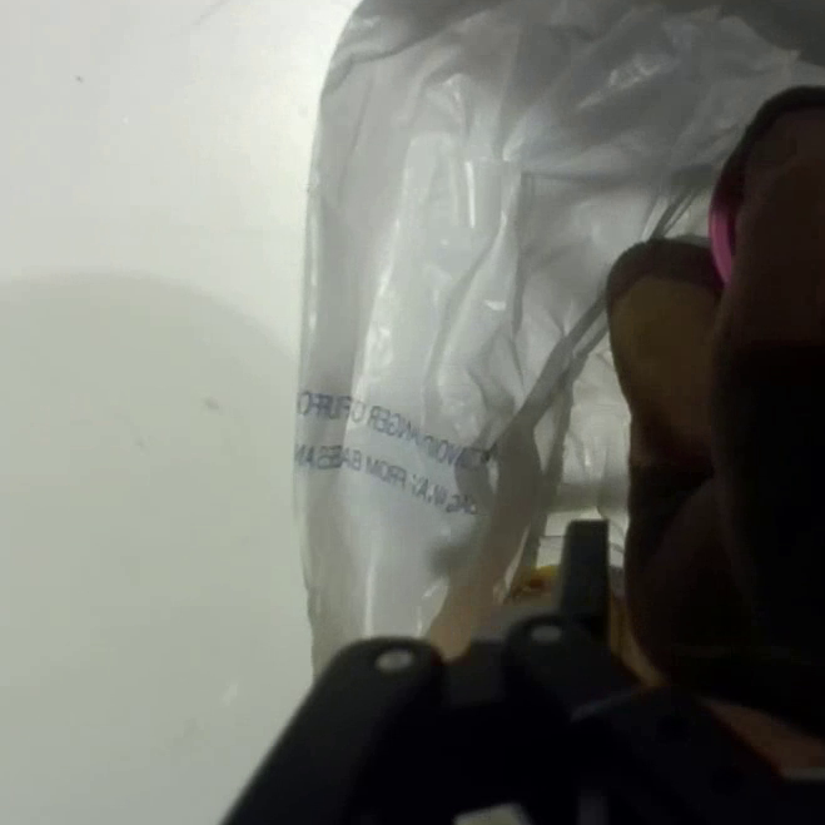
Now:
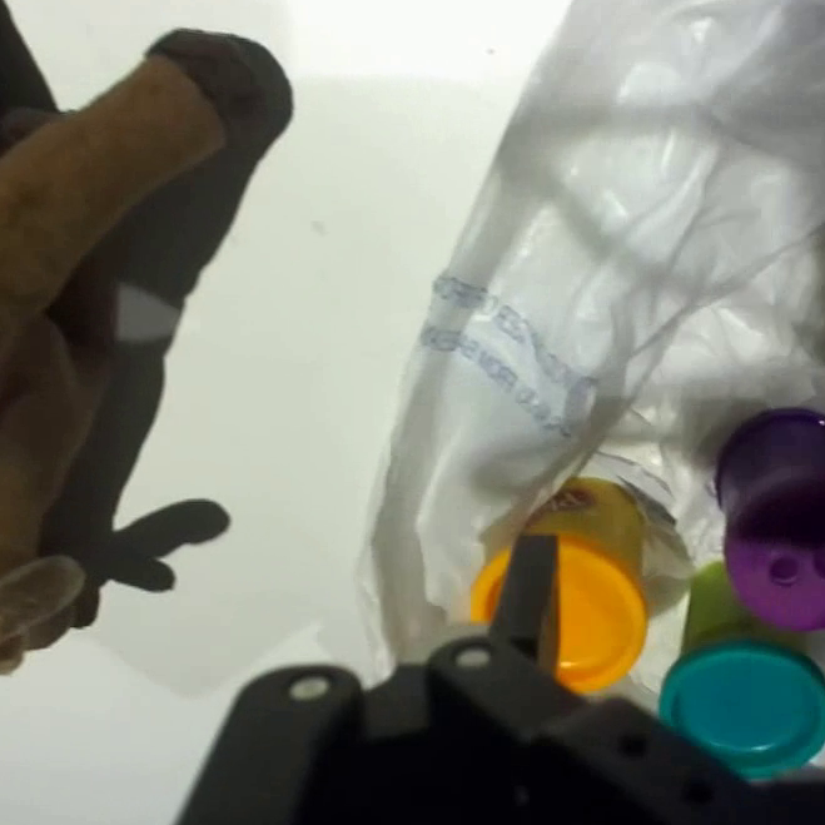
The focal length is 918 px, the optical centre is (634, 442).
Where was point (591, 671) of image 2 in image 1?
hidden
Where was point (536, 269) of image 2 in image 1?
[389, 360]
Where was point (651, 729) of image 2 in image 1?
on the gripper
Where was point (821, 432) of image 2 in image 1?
hidden
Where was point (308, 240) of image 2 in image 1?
[216, 422]
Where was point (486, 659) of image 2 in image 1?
on the gripper
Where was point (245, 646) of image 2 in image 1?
out of view
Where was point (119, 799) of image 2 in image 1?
out of view
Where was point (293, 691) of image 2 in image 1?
on the gripper
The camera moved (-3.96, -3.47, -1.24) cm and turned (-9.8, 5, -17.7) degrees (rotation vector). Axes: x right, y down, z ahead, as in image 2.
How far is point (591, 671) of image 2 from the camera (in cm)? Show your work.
Match in image 1: hidden, so can't triangulate
Depth by eye ≈ 26.4 cm
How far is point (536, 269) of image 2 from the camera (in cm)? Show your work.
Match in image 1: (389, 360)
Lens distortion: small
With the camera's turn undone = (389, 360) rotated by (9.8, -5, 17.7) degrees = (355, 106)
Parallax in x = 355 - 536 = -181 px
Pixels from centre = 355 - 634 = -279 px
Depth = (focal length × move right - pixels from centre × move ahead) / parallax = (918 × (-3.96) - (-279) × (-1.24)) / (-181) = (-3635.28 - 345.96) / (-181) = -3981.24 / (-181) = 22.0 cm
